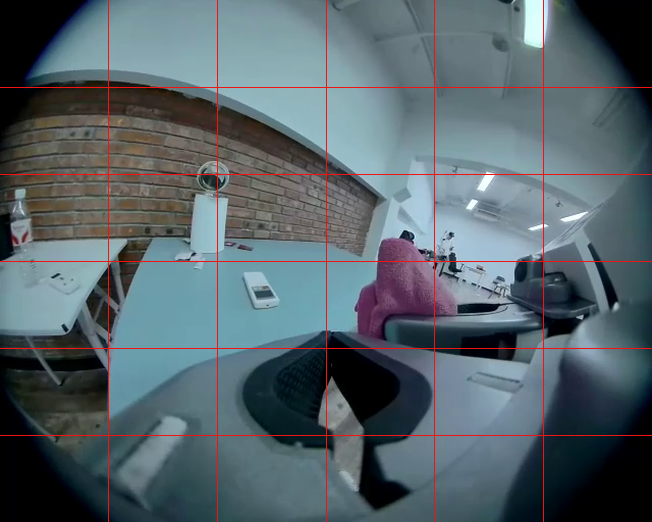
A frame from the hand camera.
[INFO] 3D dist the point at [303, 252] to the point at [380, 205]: 1.5 metres
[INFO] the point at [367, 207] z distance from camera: 1.8 metres
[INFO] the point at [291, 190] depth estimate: 1.0 metres
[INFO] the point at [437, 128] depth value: 1.4 metres
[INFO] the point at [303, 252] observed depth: 0.9 metres
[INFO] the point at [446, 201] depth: 4.6 metres
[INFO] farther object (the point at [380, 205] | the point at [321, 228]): the point at [380, 205]
